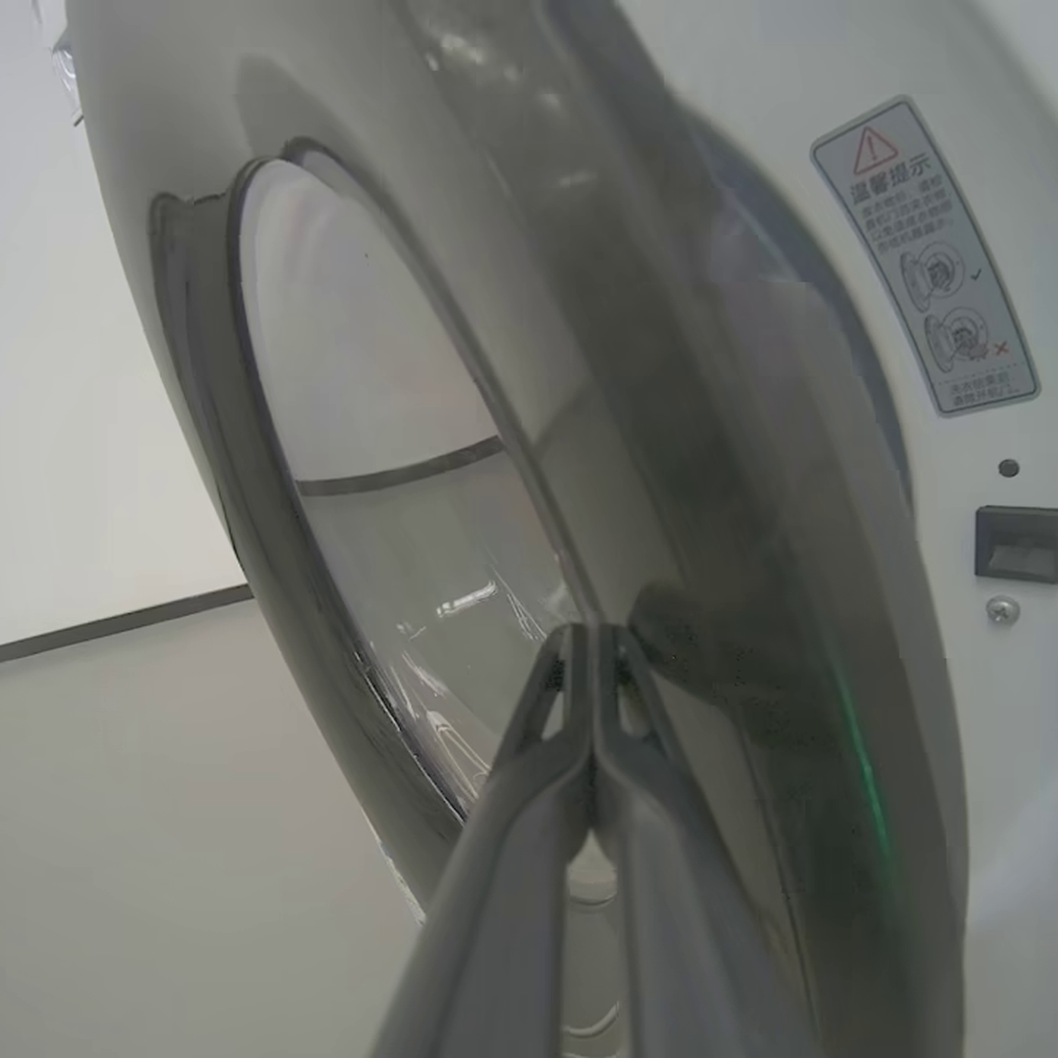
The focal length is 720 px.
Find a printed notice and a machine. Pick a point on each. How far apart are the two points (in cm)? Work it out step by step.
Printed notice: at (880, 163), depth: about 17.4 cm
Machine: at (886, 343), depth: about 19.3 cm
Gap across the image: about 4.1 cm
Depth gap = 19.3 - 17.4 = 1.9 cm
Total distance = sqrt(gap across the image^2 + depth gap^2) = sqrt(4.1^2 + 1.9^2) = 4.5 cm
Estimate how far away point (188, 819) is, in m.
0.915
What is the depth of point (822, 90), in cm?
17.5
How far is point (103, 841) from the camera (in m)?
0.892
